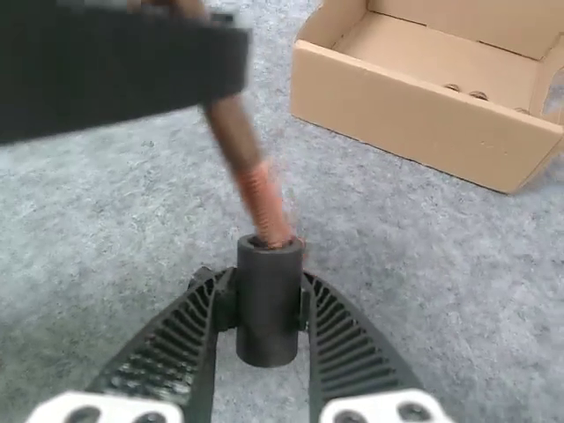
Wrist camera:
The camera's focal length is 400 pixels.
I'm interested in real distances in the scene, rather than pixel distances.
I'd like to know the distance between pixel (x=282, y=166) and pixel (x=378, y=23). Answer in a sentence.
It comes to 8.3in.
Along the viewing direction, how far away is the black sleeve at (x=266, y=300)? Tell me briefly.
About 4.5in.
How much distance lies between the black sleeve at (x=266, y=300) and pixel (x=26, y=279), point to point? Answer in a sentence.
My estimate is 8.0in.
